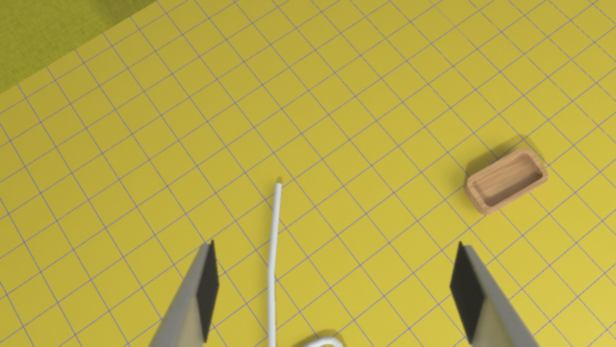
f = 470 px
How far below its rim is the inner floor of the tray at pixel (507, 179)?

roughly 0.8cm

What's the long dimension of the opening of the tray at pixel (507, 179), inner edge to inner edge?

roughly 6.0cm

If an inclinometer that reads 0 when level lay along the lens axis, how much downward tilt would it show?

roughly 72 deg

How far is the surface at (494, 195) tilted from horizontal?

roughly 0 deg

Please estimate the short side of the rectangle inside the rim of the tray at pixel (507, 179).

roughly 2.8cm

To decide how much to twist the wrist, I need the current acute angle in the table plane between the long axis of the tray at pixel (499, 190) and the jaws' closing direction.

roughly 29 deg

